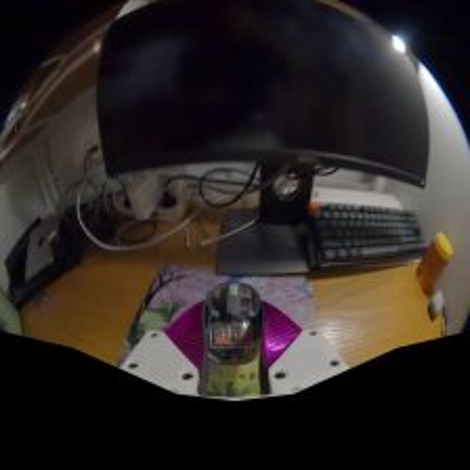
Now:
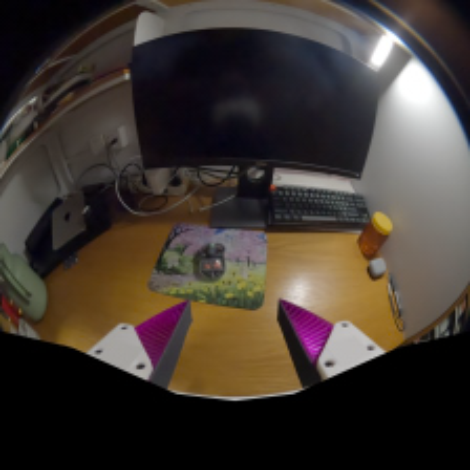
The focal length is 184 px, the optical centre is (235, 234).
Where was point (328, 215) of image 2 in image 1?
[389, 243]
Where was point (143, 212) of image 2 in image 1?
[120, 245]
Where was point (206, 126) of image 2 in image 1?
[205, 88]
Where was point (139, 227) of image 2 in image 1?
[114, 267]
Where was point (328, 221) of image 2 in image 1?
[391, 253]
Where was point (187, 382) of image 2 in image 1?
out of view
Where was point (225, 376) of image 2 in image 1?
out of view
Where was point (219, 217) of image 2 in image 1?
[232, 255]
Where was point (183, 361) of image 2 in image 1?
out of view
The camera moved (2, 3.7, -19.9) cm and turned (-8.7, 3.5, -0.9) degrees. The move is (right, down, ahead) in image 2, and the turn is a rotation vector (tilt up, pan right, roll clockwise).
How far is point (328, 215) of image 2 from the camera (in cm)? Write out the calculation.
In image 1: (389, 243)
Lens distortion: too large to triangulate
Estimated depth: about 48.0 cm
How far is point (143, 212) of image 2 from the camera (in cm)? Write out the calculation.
In image 1: (120, 245)
Lens distortion: too large to triangulate
Estimated depth: about 54.5 cm
